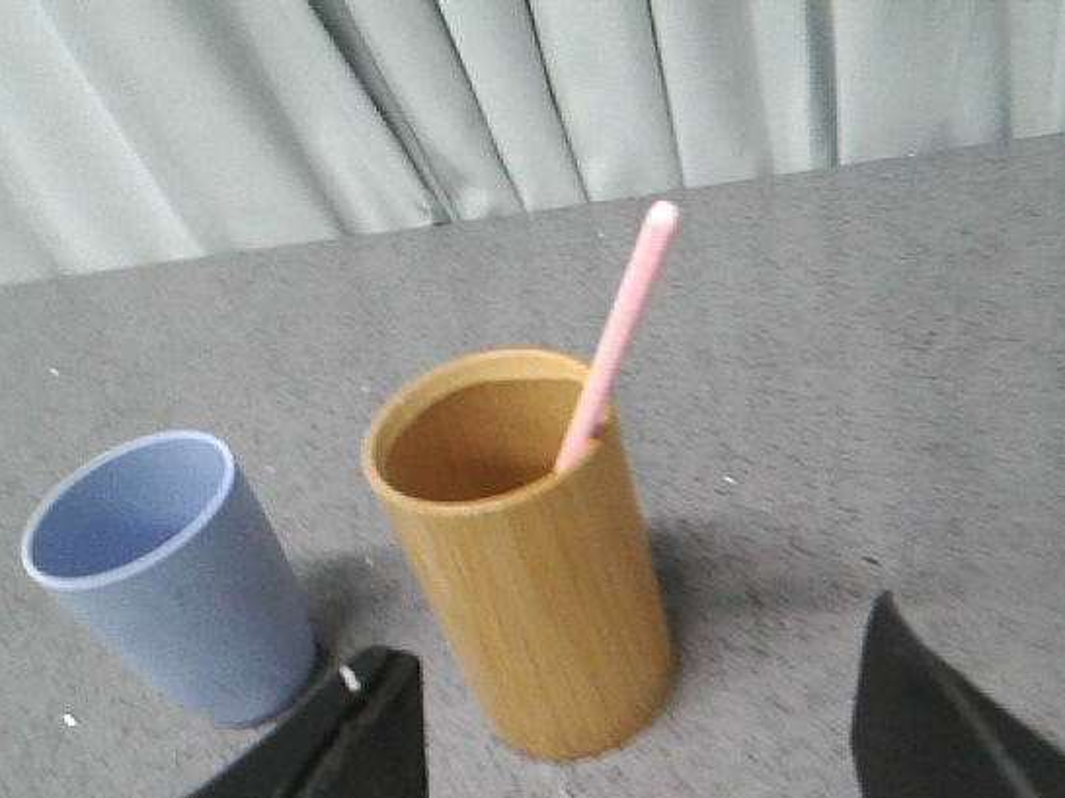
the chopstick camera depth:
25.8 cm.
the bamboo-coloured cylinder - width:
7.4 cm.
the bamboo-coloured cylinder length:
15.1 cm.
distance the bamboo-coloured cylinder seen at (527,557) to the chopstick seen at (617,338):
7.4 cm.
